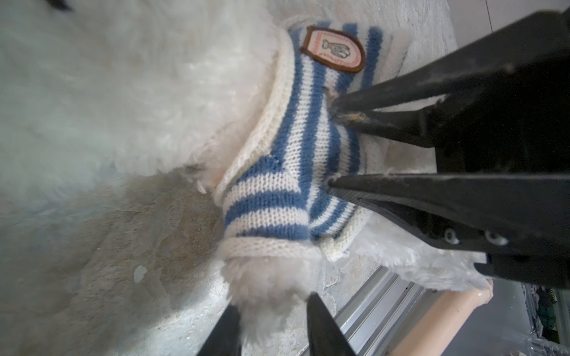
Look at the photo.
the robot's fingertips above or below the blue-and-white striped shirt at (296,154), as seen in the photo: below
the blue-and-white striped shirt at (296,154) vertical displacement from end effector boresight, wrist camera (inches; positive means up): 2.3
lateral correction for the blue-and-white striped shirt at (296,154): right
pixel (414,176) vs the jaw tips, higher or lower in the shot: higher
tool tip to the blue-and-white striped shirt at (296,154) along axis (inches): 1.2
